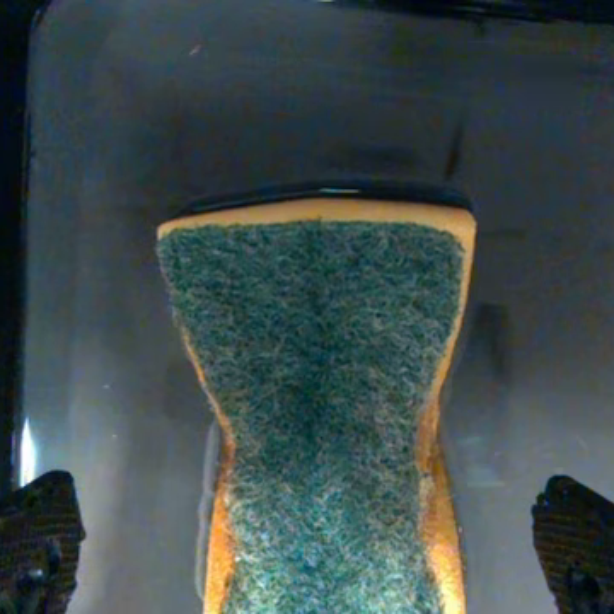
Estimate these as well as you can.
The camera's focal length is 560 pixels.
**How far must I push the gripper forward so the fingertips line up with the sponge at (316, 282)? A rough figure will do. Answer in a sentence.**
The along-axis distance from the fingertips to the sponge at (316, 282) works out to 2cm.

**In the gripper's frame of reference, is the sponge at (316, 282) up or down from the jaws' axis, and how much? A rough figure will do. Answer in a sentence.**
In the gripper's frame, the vertical correction needed to align with the sponge at (316, 282) is 3cm up.

